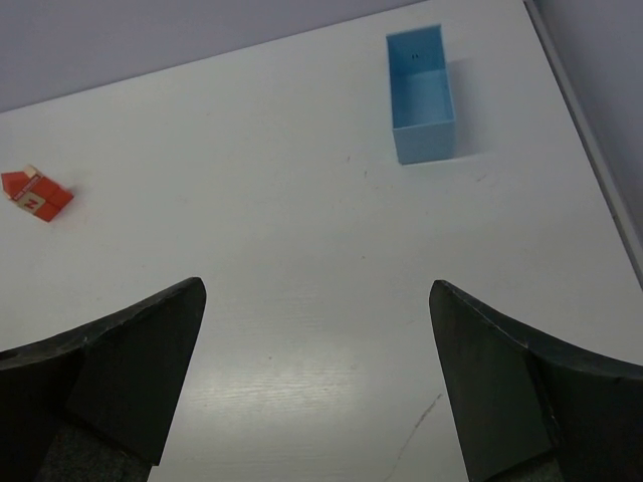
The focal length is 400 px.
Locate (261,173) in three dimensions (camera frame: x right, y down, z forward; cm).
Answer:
(-10.1, -9.6, 58.0)

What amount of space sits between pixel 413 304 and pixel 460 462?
160 mm

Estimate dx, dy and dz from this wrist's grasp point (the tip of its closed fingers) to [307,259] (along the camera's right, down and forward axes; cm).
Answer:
(-2.3, 0.8, 35.3)

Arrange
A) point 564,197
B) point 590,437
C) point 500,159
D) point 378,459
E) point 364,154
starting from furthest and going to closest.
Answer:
1. point 364,154
2. point 500,159
3. point 564,197
4. point 378,459
5. point 590,437

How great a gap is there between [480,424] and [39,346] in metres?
0.104

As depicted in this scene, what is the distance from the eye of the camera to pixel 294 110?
0.616 m

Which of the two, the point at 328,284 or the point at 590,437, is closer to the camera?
the point at 590,437

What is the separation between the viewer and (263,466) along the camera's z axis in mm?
414

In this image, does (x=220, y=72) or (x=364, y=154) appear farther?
(x=220, y=72)

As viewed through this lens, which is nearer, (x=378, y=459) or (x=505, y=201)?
(x=378, y=459)

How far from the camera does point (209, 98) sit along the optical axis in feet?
2.230

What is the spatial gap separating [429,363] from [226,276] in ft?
0.907

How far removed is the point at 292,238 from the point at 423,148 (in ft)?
0.663

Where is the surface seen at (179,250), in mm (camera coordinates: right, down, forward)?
(-215, 17, 559)

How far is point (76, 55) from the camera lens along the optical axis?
71.9 centimetres

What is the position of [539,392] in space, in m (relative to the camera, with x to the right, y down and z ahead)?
(0.038, 0.028, 0.071)

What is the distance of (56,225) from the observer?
0.642 meters

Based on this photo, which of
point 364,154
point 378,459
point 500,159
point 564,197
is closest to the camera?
point 378,459

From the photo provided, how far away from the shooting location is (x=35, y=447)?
0.222 feet

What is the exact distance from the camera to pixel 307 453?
409 millimetres

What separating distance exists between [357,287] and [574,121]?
350 millimetres

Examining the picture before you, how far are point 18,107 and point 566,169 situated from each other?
3.356 ft

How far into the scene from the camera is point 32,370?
0.067 metres

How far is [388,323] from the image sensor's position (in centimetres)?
44.4

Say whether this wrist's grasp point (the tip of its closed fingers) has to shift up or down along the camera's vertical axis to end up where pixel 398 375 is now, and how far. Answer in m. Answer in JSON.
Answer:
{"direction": "down", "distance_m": 0.127}

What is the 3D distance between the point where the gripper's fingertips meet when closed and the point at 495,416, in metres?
0.077

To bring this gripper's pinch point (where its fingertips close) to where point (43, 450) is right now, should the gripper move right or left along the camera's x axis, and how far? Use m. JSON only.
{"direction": "left", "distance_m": 0.045}
